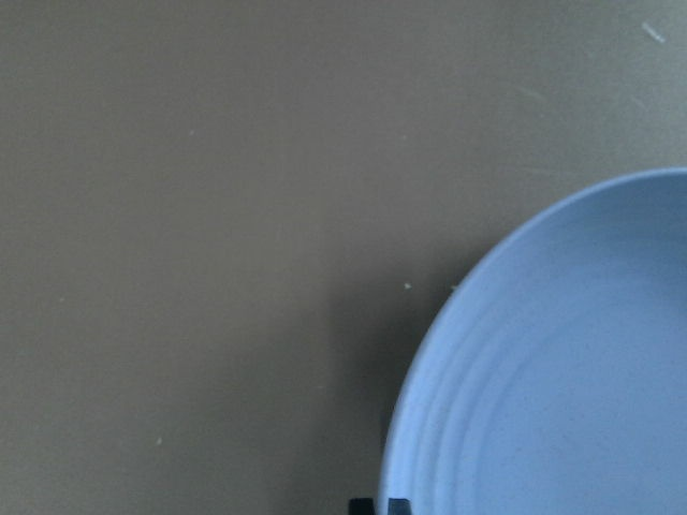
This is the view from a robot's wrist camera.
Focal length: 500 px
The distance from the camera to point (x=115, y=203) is 16.1 centimetres.
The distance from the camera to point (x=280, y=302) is 17.0 centimetres.
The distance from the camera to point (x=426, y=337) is 16.8 centimetres.
